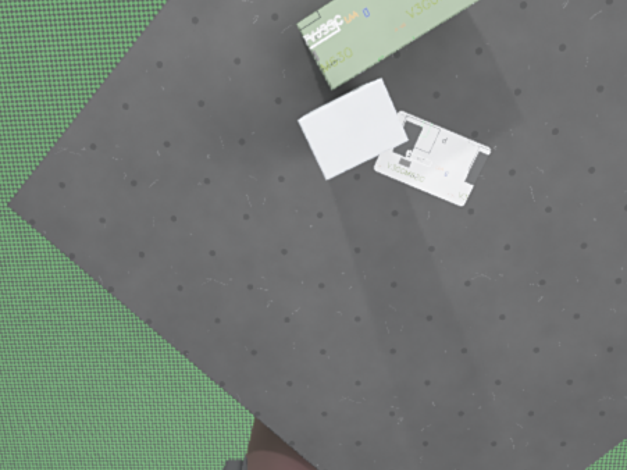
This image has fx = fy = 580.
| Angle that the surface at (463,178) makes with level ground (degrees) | 0 |
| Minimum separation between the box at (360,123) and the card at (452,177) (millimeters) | 9 |
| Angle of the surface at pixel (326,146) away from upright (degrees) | 90 |
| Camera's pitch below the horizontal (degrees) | 77 |
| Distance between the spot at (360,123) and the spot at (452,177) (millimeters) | 203 |
